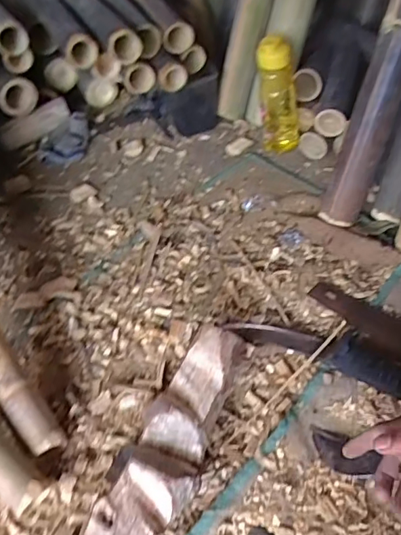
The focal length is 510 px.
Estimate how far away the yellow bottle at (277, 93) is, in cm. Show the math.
Opposite edges: (271, 34), (283, 152)
Real span ~ 23.5 cm
Apparent span = sqrt((283 - 271)**2 + (152 - 34)**2) = 119 px
Distance from the camera = focal length * real span / apparent span = 510 * 23.5 / 119 = 100.7 cm
